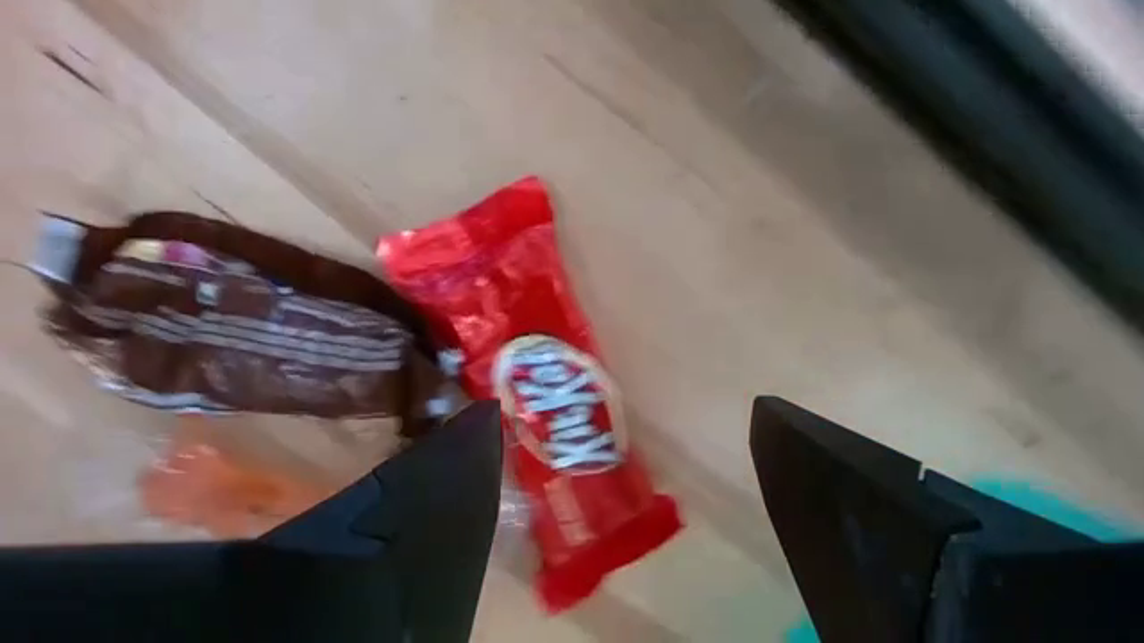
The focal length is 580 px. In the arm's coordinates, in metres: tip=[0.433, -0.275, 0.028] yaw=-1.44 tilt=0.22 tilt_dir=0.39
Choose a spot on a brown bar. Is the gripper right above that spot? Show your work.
Brown bar: pixel (242, 334)
Going straight down, the gripper lands at: (635, 382)
Gap right in the picture ≈ -0.078 m
Gap up in the picture ≈ 0.015 m
Picture right, in the arm's axes = (cos(yaw), sin(yaw)) = (cos(-1.44), sin(-1.44)) = (0.130, -0.991)
Picture up, in the arm's axes = (-sin(yaw), cos(yaw)) = (0.991, 0.130)
Move = gap right · picture right + gap up · picture up = -0.078 · (0.130, -0.991) + 0.015 · (0.991, 0.130) = (0.005, 0.079) m
Target = tip + move = (0.433, -0.275) + (0.005, 0.079) = (0.438, -0.196) m
Distance to move = √(0.005² + 0.079²) = 0.079 m
Lined up (within 0.02 m)? 0.079 ≥ 0.02, so no
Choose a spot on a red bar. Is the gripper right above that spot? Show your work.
Red bar: pixel (549, 402)
Going straight down, the gripper lands at: (635, 382)
Gap right in the picture ≈ -0.018 m
Gap up in the picture ≈ -0.001 m
Picture right, in the arm's axes = (cos(yaw), sin(yaw)) = (cos(-1.44), sin(-1.44)) = (0.130, -0.991)
Picture up, in the arm's axes = (-sin(yaw), cos(yaw)) = (0.991, 0.130)
Move = gap right · picture right + gap up · picture up = -0.018 · (0.130, -0.991) + (-0.001) · (0.991, 0.130) = (-0.003, 0.018) m
Target = tip + move = (0.433, -0.275) + (-0.003, 0.018) = (0.430, -0.257) m
Distance to move = √((-0.003)² + 0.018²) = 0.018 m
Lined up (within 0.02 m)? 0.018 < 0.02, so yes
